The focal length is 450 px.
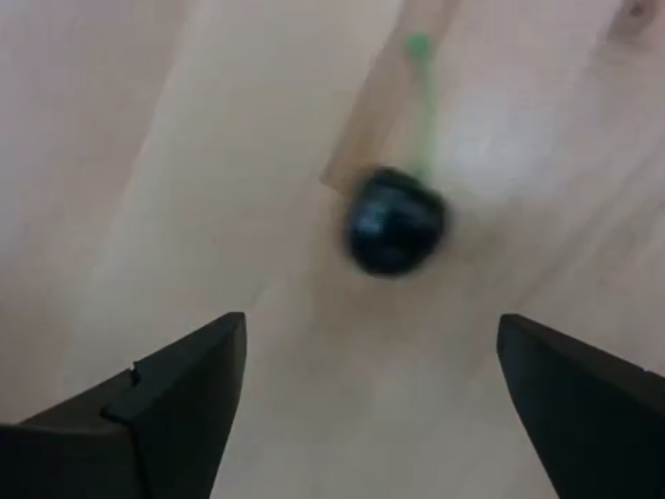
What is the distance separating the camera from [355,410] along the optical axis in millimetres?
130

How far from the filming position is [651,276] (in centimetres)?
11.6

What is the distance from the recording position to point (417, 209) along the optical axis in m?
0.107

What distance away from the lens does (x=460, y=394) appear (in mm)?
127

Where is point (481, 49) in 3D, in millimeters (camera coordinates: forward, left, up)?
(106, -35, 47)

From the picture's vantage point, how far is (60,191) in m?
0.118

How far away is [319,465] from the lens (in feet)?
0.442

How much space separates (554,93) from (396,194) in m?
0.045

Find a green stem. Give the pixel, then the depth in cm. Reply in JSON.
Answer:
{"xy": [428, 117], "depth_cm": 11.0}

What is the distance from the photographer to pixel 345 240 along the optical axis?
118 mm

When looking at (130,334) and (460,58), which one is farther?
(130,334)

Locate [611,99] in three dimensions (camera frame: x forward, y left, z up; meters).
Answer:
(0.107, -0.067, 0.036)

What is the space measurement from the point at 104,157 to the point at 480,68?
96 millimetres

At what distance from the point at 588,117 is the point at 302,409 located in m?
0.108

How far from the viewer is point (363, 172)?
0.114 m

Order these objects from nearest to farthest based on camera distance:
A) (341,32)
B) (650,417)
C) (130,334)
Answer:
(650,417) → (341,32) → (130,334)

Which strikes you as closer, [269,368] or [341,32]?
[341,32]

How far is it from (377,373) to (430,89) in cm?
7.7
